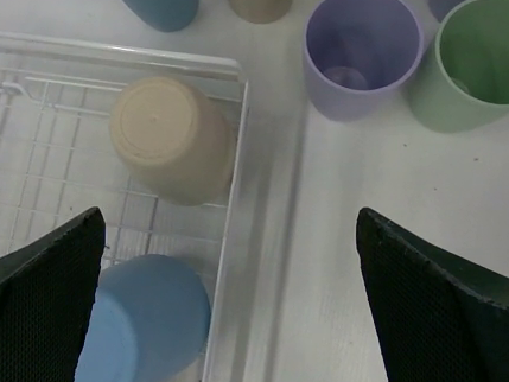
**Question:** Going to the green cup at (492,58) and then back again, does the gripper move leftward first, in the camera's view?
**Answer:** No

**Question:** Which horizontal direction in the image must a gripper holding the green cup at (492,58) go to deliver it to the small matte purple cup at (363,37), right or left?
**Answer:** Left

